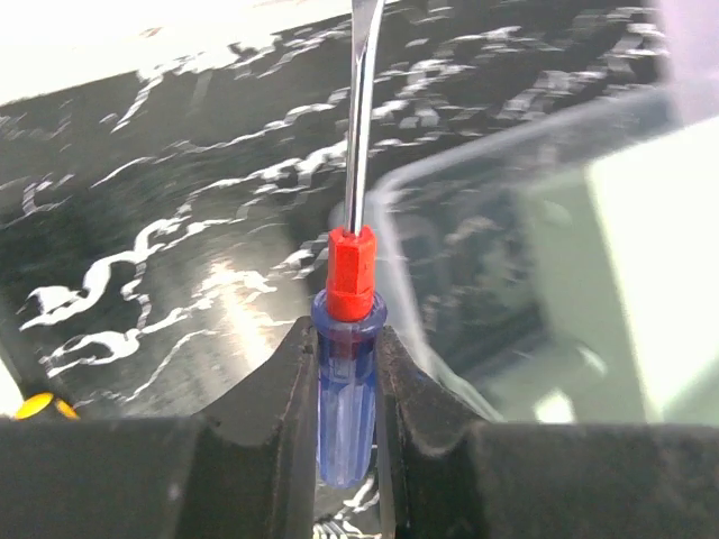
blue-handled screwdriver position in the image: (x=351, y=271)
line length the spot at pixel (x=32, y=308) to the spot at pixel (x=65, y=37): 167 millimetres
